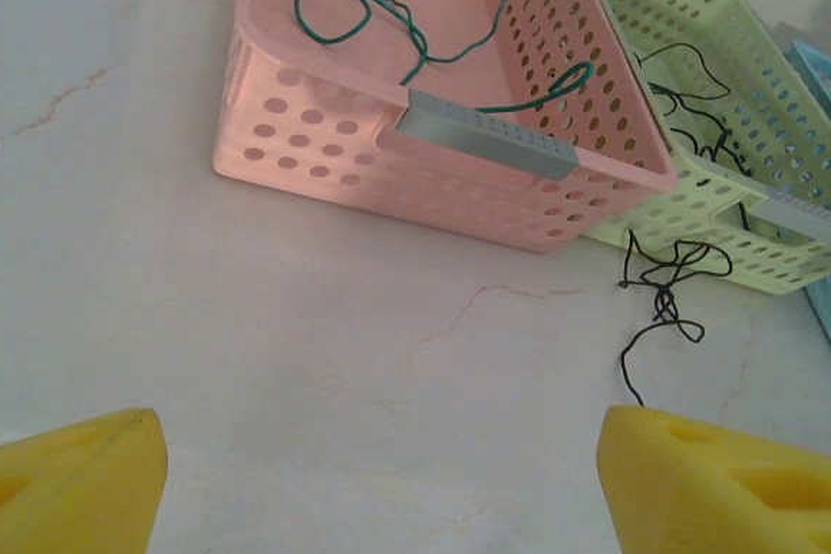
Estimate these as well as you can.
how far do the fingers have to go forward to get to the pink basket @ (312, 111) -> ~14.0 cm.
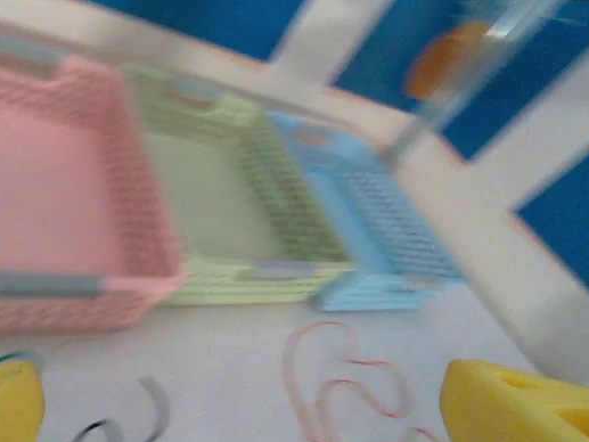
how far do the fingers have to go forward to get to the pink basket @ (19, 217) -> ~28.5 cm.
